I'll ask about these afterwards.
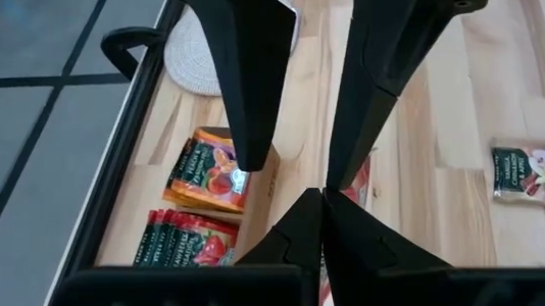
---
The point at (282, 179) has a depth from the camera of 359 mm.
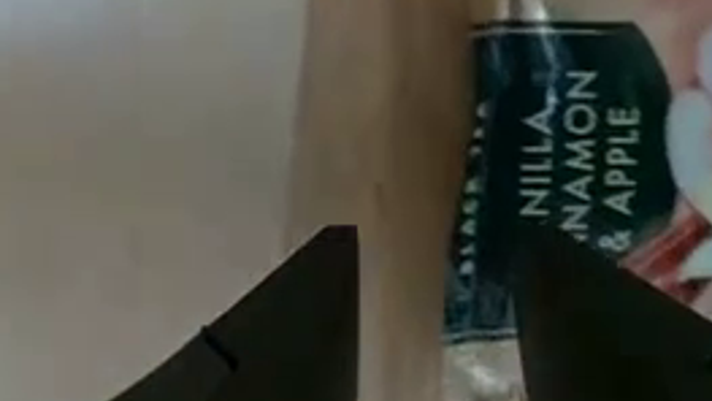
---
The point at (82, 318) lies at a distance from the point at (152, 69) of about 35 mm.
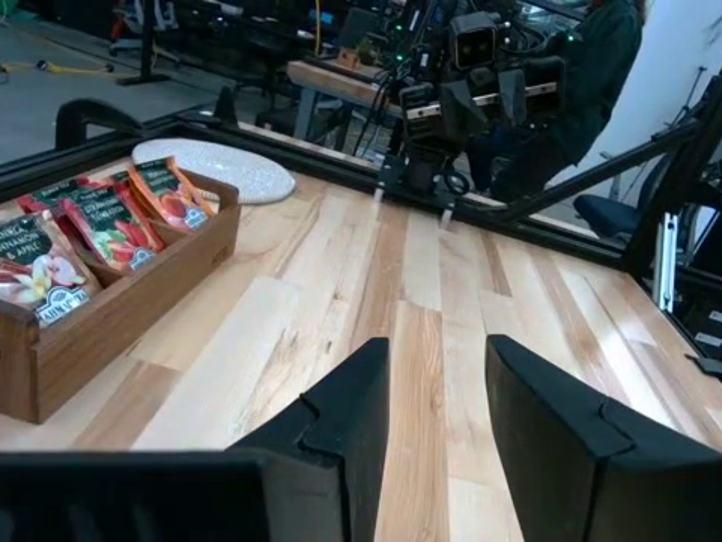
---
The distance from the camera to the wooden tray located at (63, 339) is 258 mm.
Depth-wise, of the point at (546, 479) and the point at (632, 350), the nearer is the point at (546, 479).
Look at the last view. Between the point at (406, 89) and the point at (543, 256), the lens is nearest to the point at (406, 89).
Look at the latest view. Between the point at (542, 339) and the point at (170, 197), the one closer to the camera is the point at (170, 197).
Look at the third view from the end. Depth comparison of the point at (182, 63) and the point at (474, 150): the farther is the point at (182, 63).
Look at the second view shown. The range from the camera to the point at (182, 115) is 111 mm.
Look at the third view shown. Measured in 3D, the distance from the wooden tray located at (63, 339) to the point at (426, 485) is 213 mm.
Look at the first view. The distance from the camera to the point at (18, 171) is 1726 mm.
